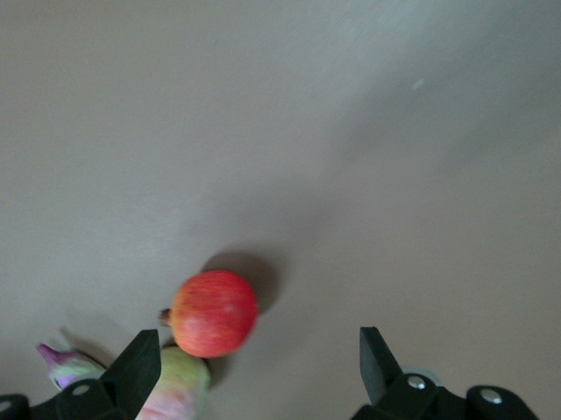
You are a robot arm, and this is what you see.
- farther item, the surface at [282, 376] vs the surface at [228, 99]: The surface at [282, 376].
- the surface at [171, 271] depth (from camera): 330 millimeters.
- the surface at [355, 158] observed depth: 291 millimeters.
